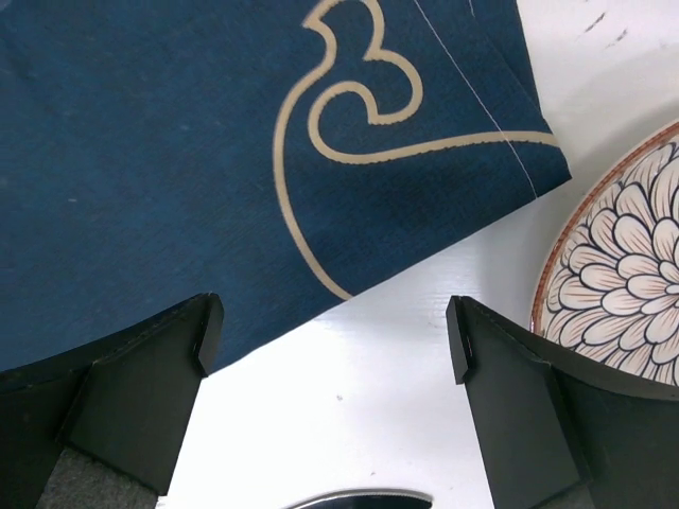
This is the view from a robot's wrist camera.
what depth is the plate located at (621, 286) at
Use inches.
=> 9.3 inches
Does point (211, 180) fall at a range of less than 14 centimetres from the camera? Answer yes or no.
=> no
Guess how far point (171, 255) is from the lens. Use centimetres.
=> 22.3 centimetres
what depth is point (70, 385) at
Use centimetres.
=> 7.5 centimetres
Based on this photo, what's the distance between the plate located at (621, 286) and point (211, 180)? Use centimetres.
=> 23.4 centimetres
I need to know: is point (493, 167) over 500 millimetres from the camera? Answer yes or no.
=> no
